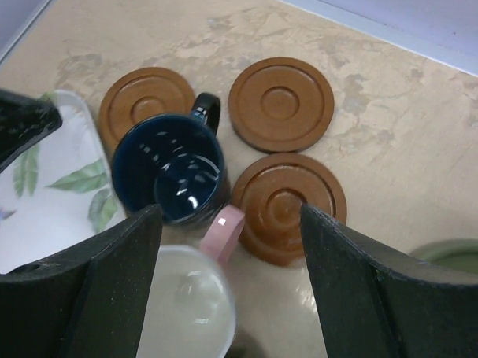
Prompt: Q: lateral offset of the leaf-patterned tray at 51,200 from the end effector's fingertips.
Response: 18.9 centimeters to the left

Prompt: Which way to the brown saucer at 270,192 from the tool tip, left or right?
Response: Right

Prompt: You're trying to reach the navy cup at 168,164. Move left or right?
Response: Left

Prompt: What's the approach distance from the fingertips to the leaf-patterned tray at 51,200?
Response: 10.3 centimeters

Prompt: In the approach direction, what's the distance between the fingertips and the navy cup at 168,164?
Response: 11.8 centimeters

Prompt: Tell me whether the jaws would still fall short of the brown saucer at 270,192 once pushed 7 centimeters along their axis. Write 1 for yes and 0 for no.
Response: 1

